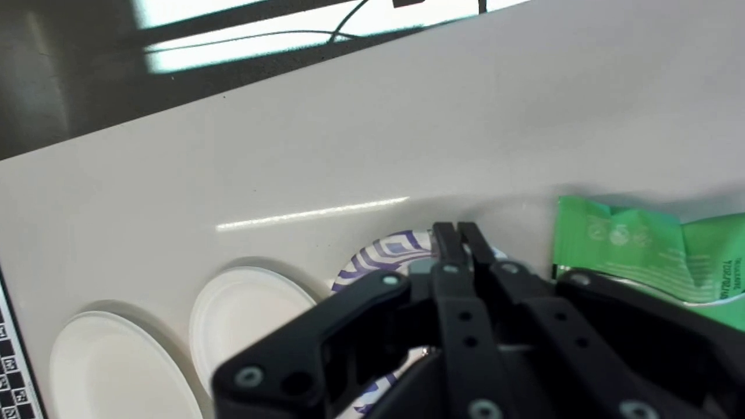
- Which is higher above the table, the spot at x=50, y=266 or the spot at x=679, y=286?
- The spot at x=679, y=286
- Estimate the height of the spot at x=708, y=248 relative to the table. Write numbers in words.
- Three centimetres
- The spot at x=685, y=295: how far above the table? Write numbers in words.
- Three centimetres
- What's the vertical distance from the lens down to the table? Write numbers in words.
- Twenty-six centimetres
